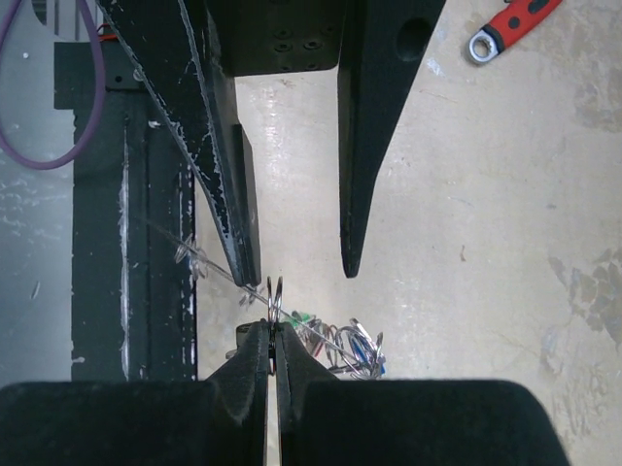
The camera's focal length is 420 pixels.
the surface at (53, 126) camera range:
38.0 cm
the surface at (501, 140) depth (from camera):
45.9 cm
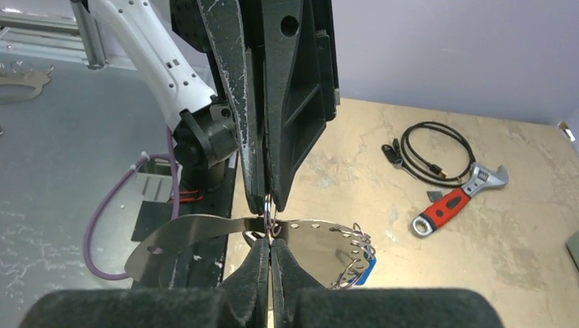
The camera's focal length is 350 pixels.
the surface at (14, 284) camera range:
40.4 cm
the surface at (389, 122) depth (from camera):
72.5 cm
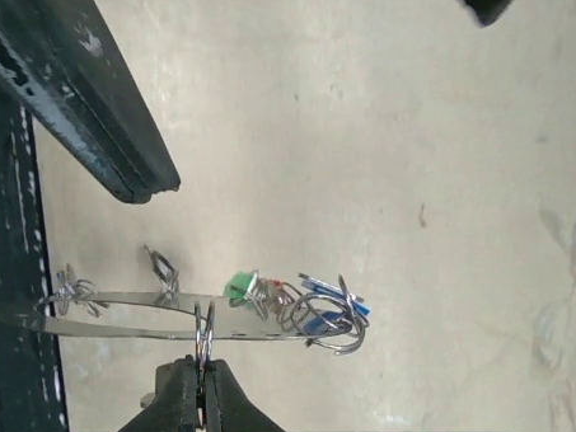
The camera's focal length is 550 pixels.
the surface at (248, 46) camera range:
39.3 cm
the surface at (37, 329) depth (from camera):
34.8 cm
